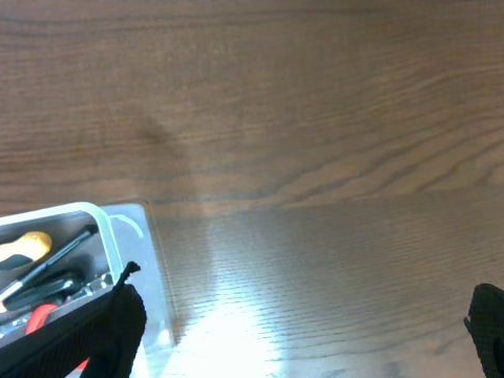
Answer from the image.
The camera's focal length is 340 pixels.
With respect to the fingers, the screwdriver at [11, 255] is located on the left.
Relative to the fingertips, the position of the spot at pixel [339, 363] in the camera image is lower.
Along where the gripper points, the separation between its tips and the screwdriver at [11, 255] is 7 inches.
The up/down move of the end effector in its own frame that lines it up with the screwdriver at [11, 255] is 5 inches down.
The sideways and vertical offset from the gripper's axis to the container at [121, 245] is 7 inches to the left and 5 inches down.
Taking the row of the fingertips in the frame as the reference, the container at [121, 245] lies above it.
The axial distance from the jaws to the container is 9 inches.
